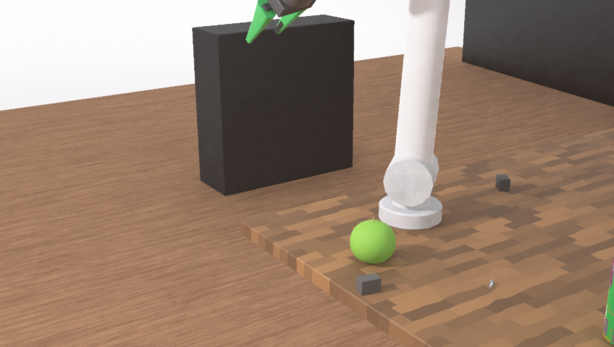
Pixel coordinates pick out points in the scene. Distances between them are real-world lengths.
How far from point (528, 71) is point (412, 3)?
16.065 ft

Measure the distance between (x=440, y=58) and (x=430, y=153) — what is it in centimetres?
18.6

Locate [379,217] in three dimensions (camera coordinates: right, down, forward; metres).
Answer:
(0.146, 0.090, 1.562)

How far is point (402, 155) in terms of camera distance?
1500 mm

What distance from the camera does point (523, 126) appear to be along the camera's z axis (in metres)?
4.846

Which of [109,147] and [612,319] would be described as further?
[109,147]

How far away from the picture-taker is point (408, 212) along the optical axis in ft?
4.955

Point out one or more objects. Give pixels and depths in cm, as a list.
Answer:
- block (502, 183): 170.7 cm

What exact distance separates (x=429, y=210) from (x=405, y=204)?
50mm

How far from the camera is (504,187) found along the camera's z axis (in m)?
1.711

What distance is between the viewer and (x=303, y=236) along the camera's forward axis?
149.5 cm

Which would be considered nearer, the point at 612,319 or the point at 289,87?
the point at 612,319

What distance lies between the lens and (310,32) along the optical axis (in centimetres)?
375.0

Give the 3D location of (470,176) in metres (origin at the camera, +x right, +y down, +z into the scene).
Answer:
(0.383, 0.006, 1.814)

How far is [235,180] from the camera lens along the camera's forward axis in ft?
12.276

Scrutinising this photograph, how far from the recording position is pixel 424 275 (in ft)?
4.383

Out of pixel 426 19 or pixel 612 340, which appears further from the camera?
pixel 426 19

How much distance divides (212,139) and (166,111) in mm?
1625
